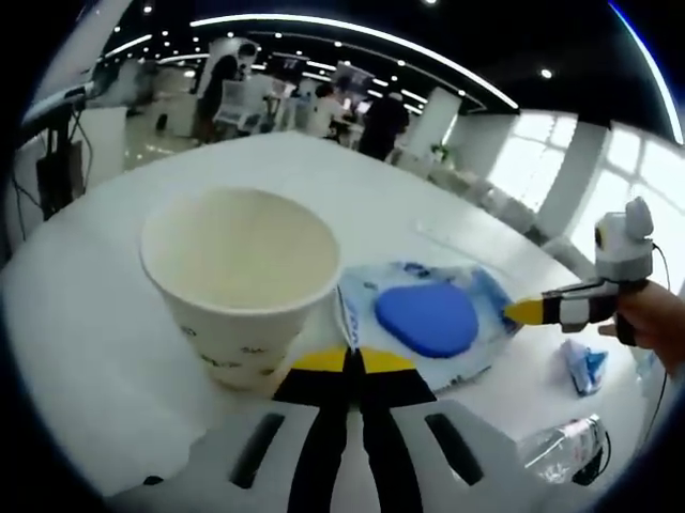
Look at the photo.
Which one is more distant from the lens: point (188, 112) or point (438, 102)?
I think point (438, 102).
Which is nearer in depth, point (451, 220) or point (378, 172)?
I'd say point (451, 220).
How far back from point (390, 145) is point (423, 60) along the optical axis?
3.6 ft, approximately.
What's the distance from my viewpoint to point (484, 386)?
It's roughly 0.4 ft from the lens.
